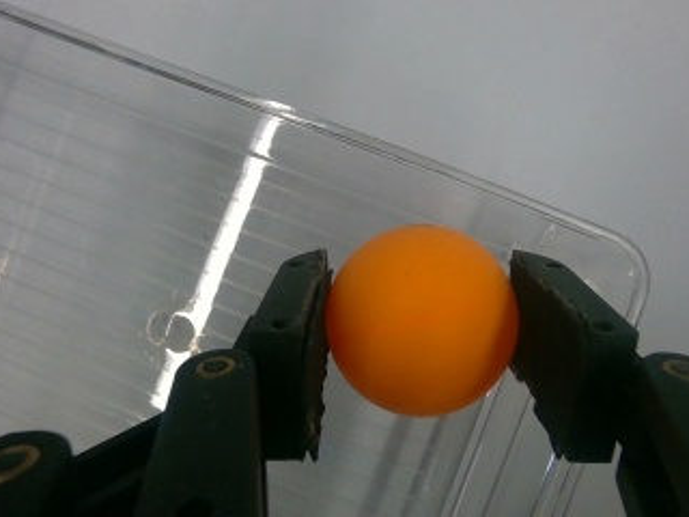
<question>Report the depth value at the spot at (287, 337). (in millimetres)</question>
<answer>Approximately 70 mm.</answer>
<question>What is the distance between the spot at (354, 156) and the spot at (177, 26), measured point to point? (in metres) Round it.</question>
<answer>Approximately 0.09 m.</answer>
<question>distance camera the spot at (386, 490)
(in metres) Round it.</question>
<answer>Approximately 0.18 m.</answer>
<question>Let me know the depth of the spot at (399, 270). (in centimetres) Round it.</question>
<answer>Approximately 8 cm.</answer>
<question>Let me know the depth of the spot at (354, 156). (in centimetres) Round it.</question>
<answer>Approximately 19 cm.</answer>
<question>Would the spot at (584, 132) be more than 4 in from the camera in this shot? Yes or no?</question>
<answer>Yes.</answer>
